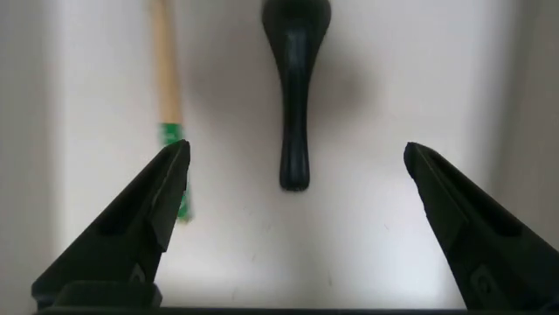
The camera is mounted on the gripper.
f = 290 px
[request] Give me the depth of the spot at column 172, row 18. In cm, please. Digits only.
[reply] 20.1
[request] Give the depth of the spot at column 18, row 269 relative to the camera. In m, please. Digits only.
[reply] 0.191
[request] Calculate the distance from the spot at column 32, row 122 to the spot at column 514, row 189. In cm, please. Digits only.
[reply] 32.8
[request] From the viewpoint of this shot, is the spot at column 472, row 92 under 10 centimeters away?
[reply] no
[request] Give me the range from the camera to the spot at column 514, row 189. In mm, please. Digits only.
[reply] 187
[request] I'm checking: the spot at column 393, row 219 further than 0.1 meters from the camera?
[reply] yes
